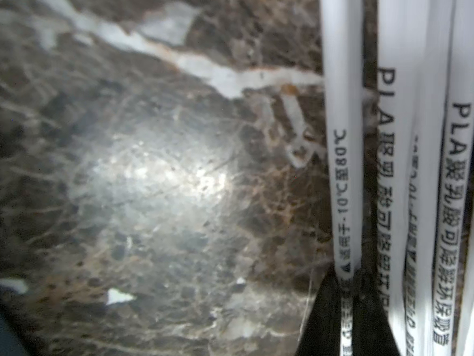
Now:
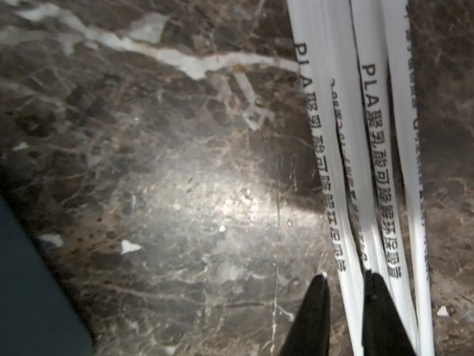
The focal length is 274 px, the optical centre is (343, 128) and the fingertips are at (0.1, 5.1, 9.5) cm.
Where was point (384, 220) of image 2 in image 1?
[441, 284]
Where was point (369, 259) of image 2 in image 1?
[416, 326]
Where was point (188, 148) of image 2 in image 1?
[208, 185]
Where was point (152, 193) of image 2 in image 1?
[155, 236]
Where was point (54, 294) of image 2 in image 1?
[13, 347]
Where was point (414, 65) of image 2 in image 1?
out of view
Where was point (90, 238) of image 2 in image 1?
[66, 285]
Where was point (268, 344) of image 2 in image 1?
out of view
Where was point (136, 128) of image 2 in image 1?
[140, 155]
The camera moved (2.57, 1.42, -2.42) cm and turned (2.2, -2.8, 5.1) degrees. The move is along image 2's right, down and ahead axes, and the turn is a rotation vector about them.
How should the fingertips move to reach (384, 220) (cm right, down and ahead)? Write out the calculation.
In image 1: (441, 284)
Lens distortion: small
Corrected for the turn = (441, 284) rotated by (-2.2, 2.8, -5.1) degrees = (473, 291)
Shift in x = 473 − 384 = 89 px
Pixels from centre = 473 − 343 = 130 px
Depth = (focal length × move right − pixels from centre × move ahead) ÷ shift = (274 × 2.57 − 130 × (-2.42)) ÷ 89 = (704.18 − (-314.6)) ÷ 89 = 1018.78 ÷ 89 = 11.4 cm
Right of the camera ≈ 1.7 cm
Down from the camera ≈ 3.6 cm
Offset = (right, down, depth) − fingertips = (1.7, 3.6, 11.4) − (0.1, 5.1, 9.5) = (1.6, -1.5, 1.9) cm
Between the fingers? no
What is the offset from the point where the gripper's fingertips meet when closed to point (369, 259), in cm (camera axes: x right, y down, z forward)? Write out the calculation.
In image 1: (416, 326)
Lens distortion: small
Corrected for the turn = (416, 326) rotated by (-2.2, 2.8, -5.1) degrees = (452, 338)
Shift in x = 452 − 369 = 83 px
Pixels from centre = 452 − 343 = 109 px
Depth = (focal length × move right − pixels from centre × move ahead) ÷ shift = (274 × 2.57 − 109 × (-2.42)) ÷ 83 = (704.18 − (-263.78)) ÷ 83 = 967.96 ÷ 83 = 11.7 cm
Right of the camera ≈ 1.1 cm
Down from the camera ≈ 5.3 cm
Offset = (right, down, depth) − fingertips = (1.1, 5.3, 11.7) − (0.1, 5.1, 9.5) = (1.0, 0.2, 2.2) cm
Between the fingers? no
